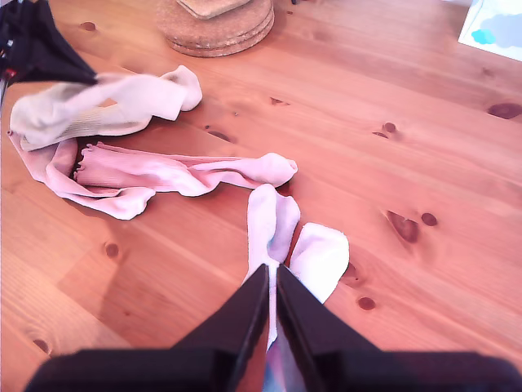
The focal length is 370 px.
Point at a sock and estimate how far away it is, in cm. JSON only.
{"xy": [60, 113], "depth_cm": 38.7}
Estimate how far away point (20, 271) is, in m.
0.359
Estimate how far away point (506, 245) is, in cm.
33.9
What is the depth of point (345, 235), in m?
0.357
